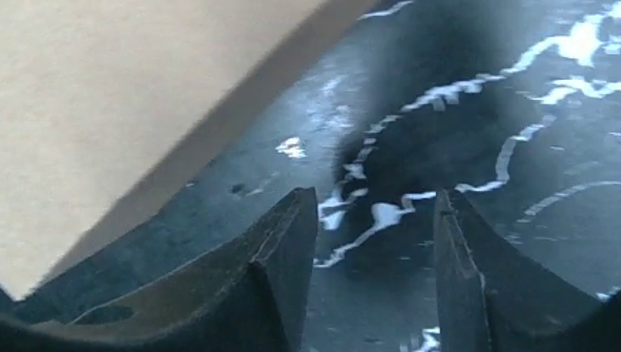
The distance between the lens and the spot at pixel <301, 97> is 17.0 centimeters.
In this image, the depth of the spot at pixel <272, 39> is roughly 11.2 centimeters.
Seen from the camera, of the spot at pixel <17, 205> and the spot at pixel <271, 50> the further one is the spot at pixel <17, 205>.
The camera's distance to the spot at pixel <225, 211> is greater than its distance to the spot at pixel <563, 110> by 3.2 centimeters.
From the look of it, the spot at pixel <402, 157> is 16.7 centimeters from the camera.
The direct distance between the spot at pixel <271, 50> and the spot at pixel <17, 205> works out to 6.4 centimeters.
